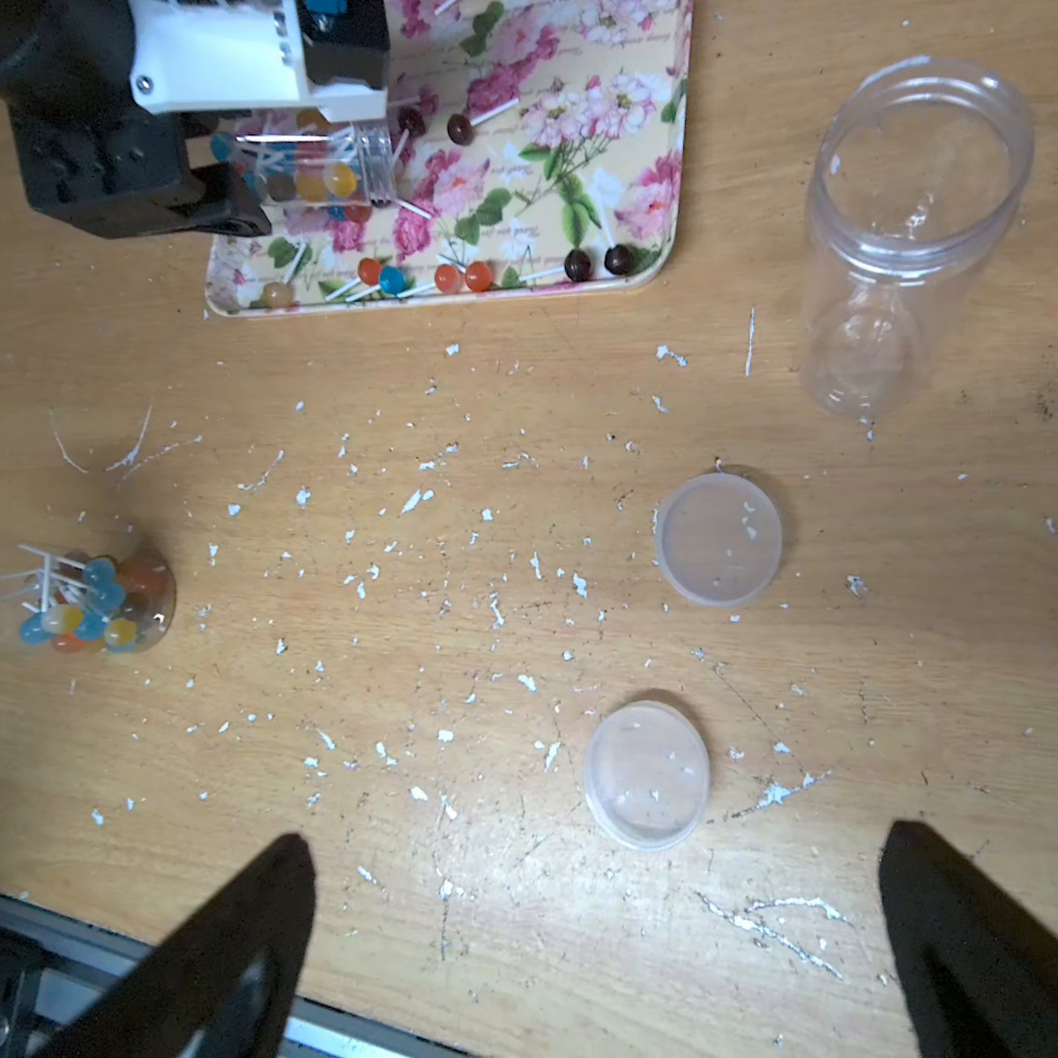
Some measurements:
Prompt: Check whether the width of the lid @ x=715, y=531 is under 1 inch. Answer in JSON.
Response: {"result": false}

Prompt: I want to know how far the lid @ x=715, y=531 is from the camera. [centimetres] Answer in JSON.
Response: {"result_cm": 26.4}

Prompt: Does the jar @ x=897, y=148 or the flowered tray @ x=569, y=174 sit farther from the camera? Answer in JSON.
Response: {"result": "flowered tray"}

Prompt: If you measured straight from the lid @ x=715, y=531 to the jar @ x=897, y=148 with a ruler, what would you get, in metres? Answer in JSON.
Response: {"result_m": 0.145}

